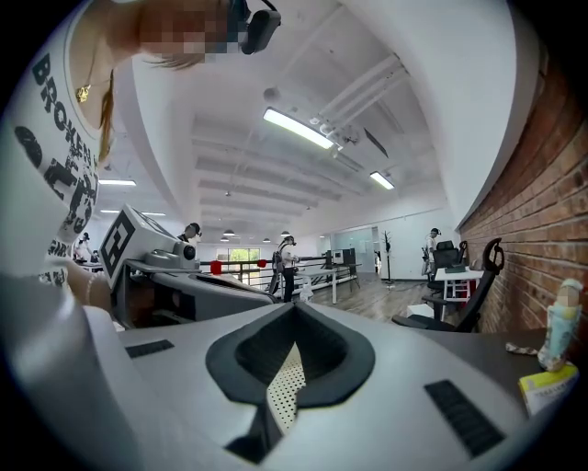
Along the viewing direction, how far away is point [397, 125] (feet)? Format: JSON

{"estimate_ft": 5.7}

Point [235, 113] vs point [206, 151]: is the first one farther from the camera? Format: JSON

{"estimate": false}

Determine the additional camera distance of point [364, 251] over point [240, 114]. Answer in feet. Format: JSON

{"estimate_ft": 10.6}

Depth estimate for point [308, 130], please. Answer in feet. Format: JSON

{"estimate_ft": 5.8}

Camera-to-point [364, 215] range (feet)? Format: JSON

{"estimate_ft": 16.7}

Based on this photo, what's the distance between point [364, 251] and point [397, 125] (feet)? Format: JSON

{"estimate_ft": 14.2}

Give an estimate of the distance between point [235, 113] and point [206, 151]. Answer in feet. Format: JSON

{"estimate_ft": 4.9}

